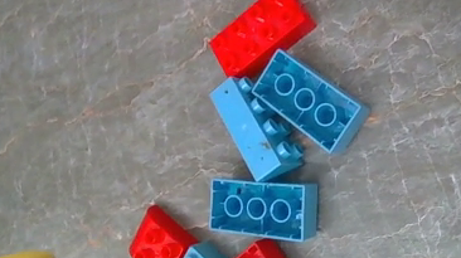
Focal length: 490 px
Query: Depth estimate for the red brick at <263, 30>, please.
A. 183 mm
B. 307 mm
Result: B.
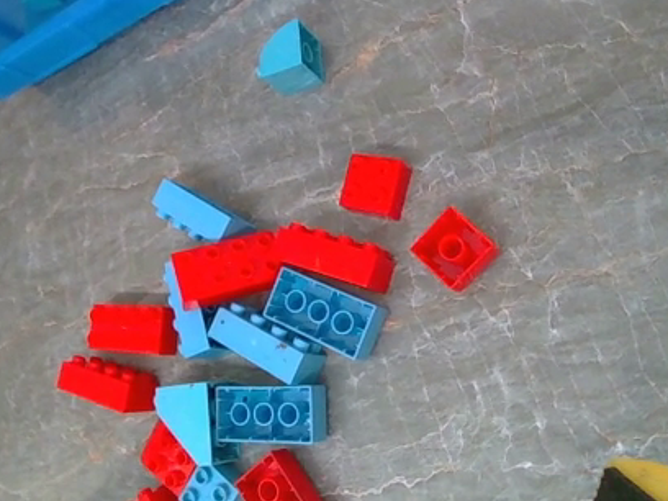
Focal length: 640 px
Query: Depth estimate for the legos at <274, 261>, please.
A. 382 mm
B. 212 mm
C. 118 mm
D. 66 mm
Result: A.
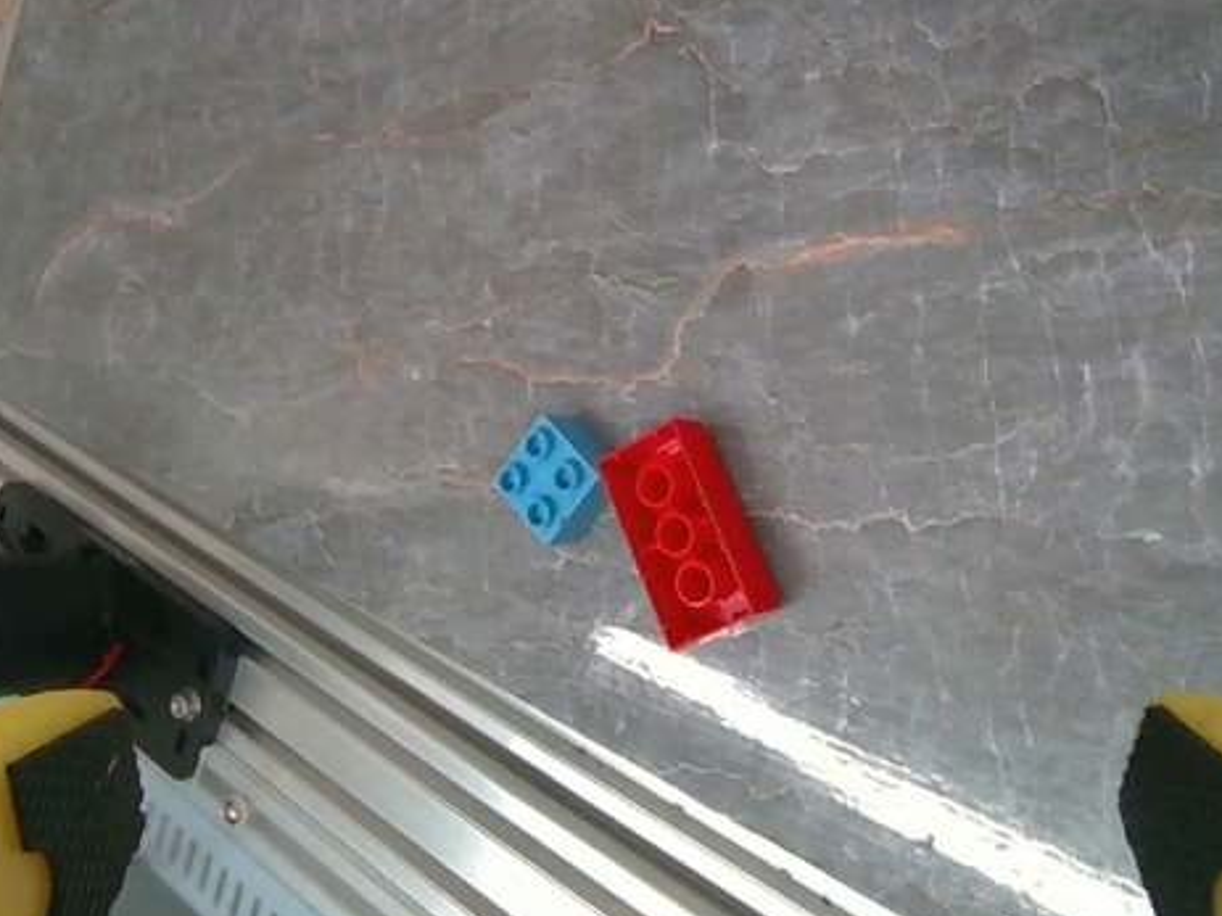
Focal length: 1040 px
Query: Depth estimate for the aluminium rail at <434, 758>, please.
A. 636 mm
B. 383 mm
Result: B.
